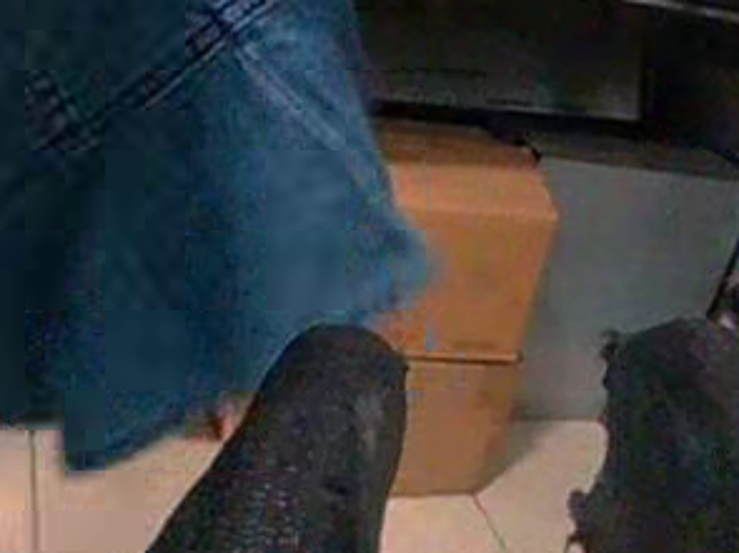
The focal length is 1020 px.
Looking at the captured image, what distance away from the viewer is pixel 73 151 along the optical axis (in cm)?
27.8

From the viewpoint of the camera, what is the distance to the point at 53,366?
303 mm

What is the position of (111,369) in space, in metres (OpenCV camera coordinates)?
(-0.077, 0.028, 0.306)

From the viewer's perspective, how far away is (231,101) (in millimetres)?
289

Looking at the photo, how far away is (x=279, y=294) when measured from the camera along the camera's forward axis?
310mm

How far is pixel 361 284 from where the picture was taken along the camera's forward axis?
1.037 ft

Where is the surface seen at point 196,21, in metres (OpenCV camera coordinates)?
(-0.048, -0.071, 0.282)

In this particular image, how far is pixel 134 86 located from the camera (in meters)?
0.281

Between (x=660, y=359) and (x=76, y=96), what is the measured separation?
0.222m

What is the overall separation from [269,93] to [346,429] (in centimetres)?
22.4

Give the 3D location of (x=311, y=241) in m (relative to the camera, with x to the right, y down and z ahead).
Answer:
(-0.017, -0.011, 0.307)

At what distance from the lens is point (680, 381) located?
0.260 ft

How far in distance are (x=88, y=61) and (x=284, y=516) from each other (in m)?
0.226

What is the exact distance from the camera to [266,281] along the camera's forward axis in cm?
30.8

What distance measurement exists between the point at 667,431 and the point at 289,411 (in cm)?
3.0

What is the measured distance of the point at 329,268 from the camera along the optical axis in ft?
1.022
